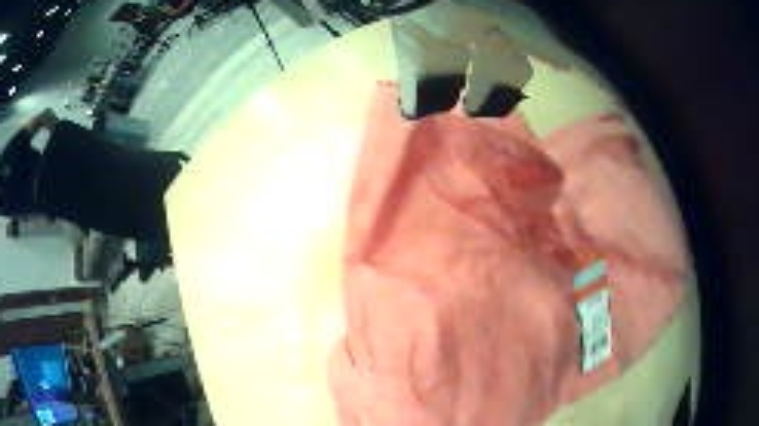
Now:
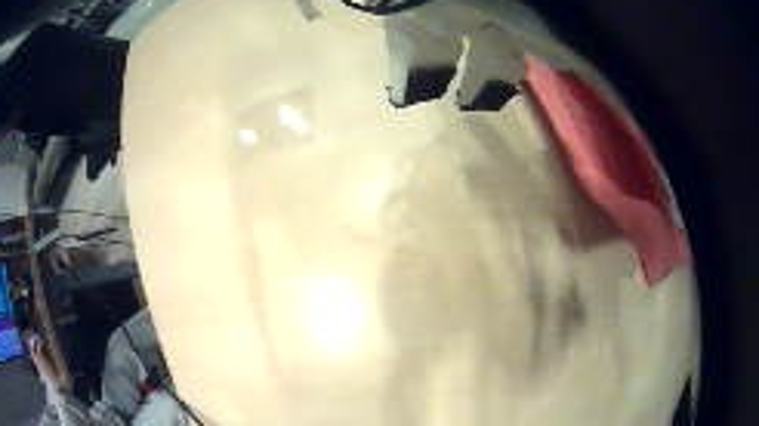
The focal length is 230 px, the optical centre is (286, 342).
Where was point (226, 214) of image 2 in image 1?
[271, 406]
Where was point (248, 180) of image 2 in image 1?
[282, 391]
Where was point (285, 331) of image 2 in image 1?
out of view
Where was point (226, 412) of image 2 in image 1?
out of view
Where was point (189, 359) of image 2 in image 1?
out of view
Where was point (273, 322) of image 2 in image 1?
out of view
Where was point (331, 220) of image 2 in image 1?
out of view
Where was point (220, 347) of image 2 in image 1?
out of view
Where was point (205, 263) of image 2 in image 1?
out of view
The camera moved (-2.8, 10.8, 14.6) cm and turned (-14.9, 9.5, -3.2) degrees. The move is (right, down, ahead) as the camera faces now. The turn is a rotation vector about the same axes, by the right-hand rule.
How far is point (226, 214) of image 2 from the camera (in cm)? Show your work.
Match in image 1: (271, 406)
Lens distortion: too large to triangulate
Depth ≈ 17.0 cm
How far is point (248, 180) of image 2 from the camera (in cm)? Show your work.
Match in image 1: (282, 391)
Lens distortion: too large to triangulate
Depth ≈ 15.1 cm
